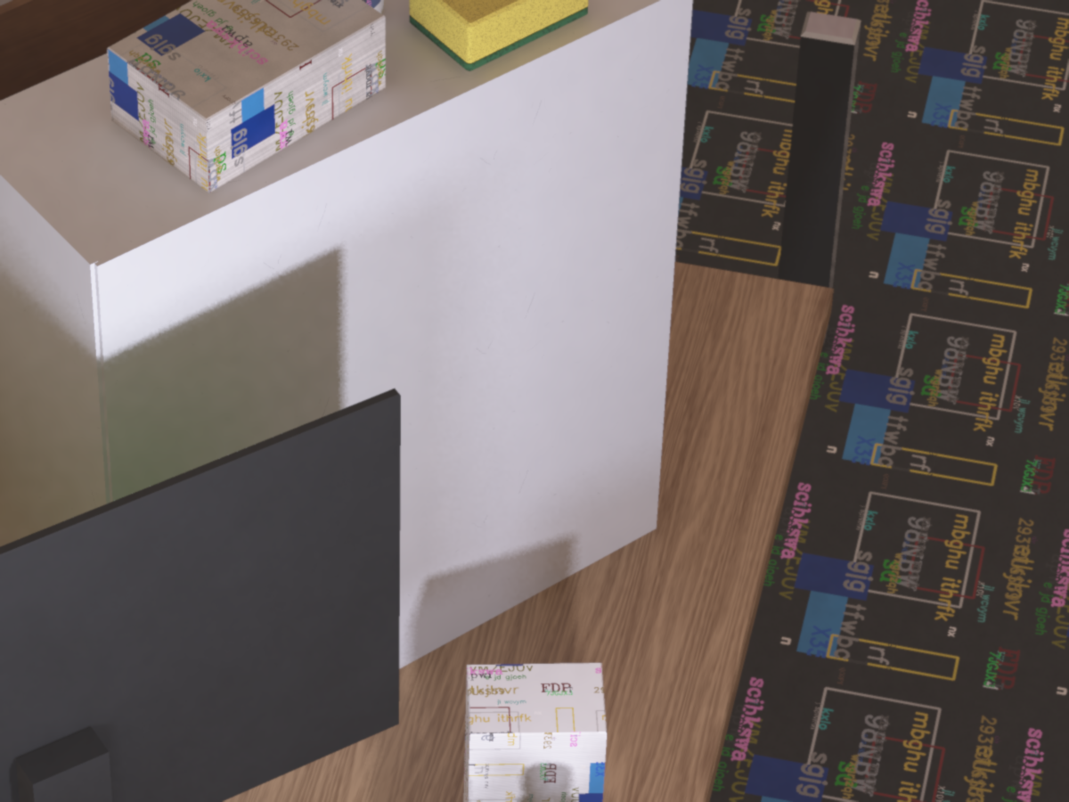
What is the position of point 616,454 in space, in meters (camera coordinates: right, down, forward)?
(0.063, 0.041, 3.103)

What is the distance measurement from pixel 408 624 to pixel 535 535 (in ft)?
0.40

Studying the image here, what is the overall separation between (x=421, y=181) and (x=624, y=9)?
0.19 metres

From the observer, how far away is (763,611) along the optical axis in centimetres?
418.8

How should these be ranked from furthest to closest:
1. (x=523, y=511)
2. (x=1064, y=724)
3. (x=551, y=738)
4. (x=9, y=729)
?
1. (x=1064, y=724)
2. (x=523, y=511)
3. (x=551, y=738)
4. (x=9, y=729)

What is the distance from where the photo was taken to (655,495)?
3170mm

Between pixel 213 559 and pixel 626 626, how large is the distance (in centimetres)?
57.1

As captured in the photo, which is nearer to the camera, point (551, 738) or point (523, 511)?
point (551, 738)

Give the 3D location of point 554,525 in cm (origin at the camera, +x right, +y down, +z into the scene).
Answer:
(1.5, 9.5, 310.6)

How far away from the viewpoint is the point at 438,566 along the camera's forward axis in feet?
9.97

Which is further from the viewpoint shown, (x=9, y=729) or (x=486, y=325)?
(x=486, y=325)

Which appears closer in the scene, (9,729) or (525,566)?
(9,729)

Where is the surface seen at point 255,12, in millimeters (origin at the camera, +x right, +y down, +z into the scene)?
(-184, -256, 2684)

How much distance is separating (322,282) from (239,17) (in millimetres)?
194

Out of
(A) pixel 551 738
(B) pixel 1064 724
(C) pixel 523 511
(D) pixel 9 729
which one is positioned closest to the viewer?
(D) pixel 9 729

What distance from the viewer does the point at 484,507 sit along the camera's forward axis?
119.38 inches

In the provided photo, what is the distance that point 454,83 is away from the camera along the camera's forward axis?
8.978 ft

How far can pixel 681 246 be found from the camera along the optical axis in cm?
458.2

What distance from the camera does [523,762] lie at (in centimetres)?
284.8

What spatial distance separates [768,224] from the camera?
4612 millimetres

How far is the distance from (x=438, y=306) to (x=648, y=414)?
0.30 metres

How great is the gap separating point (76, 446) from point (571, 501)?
0.49m

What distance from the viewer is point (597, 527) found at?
314.6 cm
